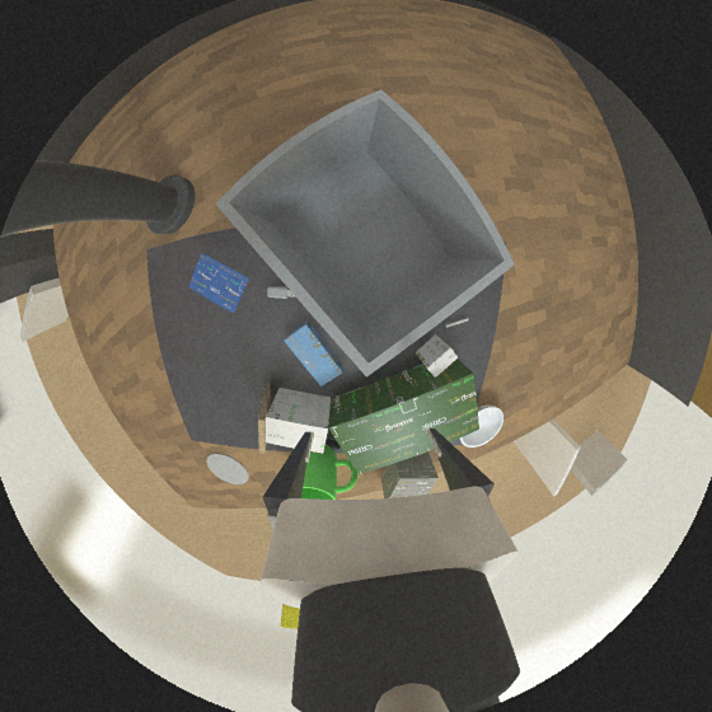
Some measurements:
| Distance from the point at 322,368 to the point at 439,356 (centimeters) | 15 |
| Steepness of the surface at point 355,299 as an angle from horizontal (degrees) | 0 |
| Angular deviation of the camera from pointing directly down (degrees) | 23 |
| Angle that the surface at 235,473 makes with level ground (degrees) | 0 |
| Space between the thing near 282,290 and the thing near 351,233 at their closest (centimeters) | 2 |
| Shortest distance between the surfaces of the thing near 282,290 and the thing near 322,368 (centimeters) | 3 |
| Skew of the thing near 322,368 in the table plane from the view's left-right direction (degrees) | 57 |
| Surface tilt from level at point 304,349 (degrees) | 0 |
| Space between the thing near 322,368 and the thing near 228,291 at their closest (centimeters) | 8 |
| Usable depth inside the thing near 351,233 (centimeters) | 12 |
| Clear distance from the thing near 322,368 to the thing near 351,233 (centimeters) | 4 |
